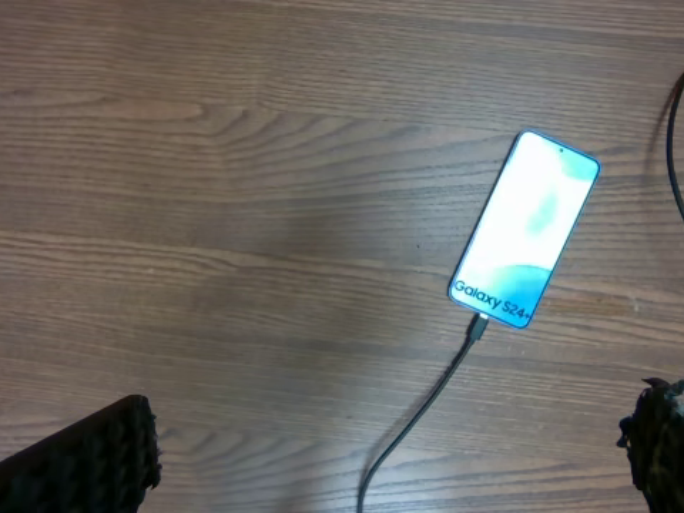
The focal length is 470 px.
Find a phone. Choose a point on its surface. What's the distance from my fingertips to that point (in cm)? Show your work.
Where the fingertips would meet: at (375, 421), depth ~ 9.5 cm
Phone: at (545, 184), depth ~ 39.0 cm
Ahead = object depth - fingertip depth = 39.0 - 9.5 = 29.5 cm
Right of the fingertips ~ 14.0 cm
Down from the fingertips ~ -9.5 cm
Distance = sqrt(ahead**2 + right**2 + down**2) = sqrt(29.5**2 + 14.0**2 + (-9.5)**2) = 34.0 cm
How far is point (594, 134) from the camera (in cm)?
39.6
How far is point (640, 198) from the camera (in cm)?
39.9
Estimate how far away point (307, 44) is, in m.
0.392
